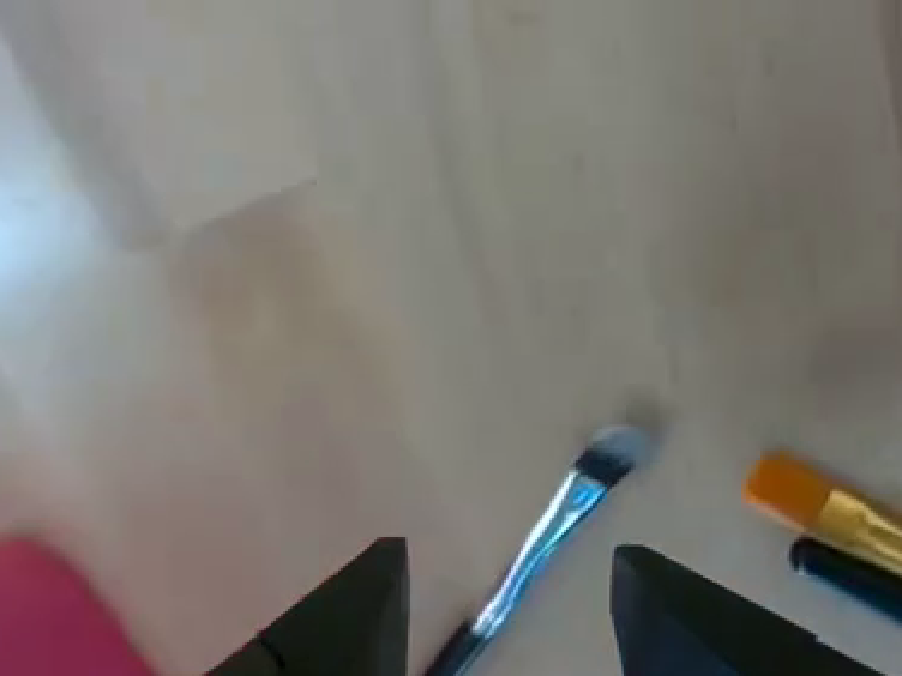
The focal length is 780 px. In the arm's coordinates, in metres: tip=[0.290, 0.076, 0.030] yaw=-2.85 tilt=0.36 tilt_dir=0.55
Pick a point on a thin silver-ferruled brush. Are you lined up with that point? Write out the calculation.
Thin silver-ferruled brush: pixel (538, 550)
Going straight down, the gripper lands at: (552, 492)
Error right in the picture ≈ -0.002 m
Error up in the picture ≈ -0.012 m
Picture right, in the arm's axes = (cos(yaw), sin(yaw)) = (cos(-2.85), sin(-2.85)) = (-0.958, -0.287)
Picture up, in the arm's axes = (-sin(yaw), cos(yaw)) = (0.287, -0.958)
Move = error right * picture right + error up * picture up = -0.002 * (-0.958, -0.287) + (-0.012) * (0.287, -0.958) = (-0.002, 0.012) m
New position = tip + move = (0.290, 0.076) + (-0.002, 0.012) = (0.288, 0.088) m
Length of the move = sqrt((-0.002)^2 + 0.012^2) = 0.012 m
Lined up (within 0.02 m)? 0.012 < 0.02, so yes
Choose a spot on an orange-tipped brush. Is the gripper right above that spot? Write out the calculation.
Orange-tipped brush: pixel (891, 564)
Going straight down, the gripper lands at: (552, 492)
Error right in the picture ≈ 0.053 m
Error up in the picture ≈ -0.003 m
Picture right, in the arm's axes = (cos(yaw), sin(yaw)) = (cos(-2.85), sin(-2.85)) = (-0.958, -0.287)
Picture up, in the arm's axes = (-sin(yaw), cos(yaw)) = (0.287, -0.958)
Move = error right * picture right + error up * picture up = 0.053 * (-0.958, -0.287) + (-0.003) * (0.287, -0.958) = (-0.052, -0.012) m
New position = tip + move = (0.290, 0.076) + (-0.052, -0.012) = (0.238, 0.064) m
Length of the move = sqrt((-0.052)^2 + (-0.012)^2) = 0.053 m
Lined up (within 0.02 m)? 0.053 >= 0.02, so no
